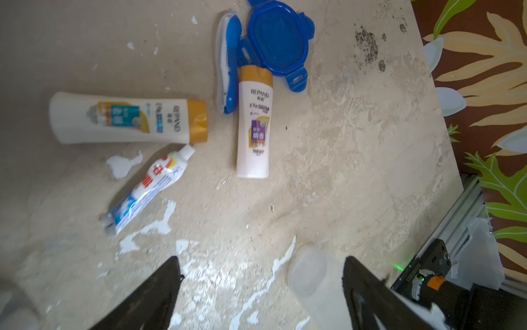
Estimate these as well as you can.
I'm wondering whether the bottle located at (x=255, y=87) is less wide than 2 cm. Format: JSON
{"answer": false}
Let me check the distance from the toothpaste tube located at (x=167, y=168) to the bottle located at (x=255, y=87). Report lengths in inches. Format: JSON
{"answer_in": 4.9}
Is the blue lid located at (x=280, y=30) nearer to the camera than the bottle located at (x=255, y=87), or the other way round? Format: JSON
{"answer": "bottle"}
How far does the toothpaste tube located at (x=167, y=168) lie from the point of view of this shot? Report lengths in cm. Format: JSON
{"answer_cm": 18.4}
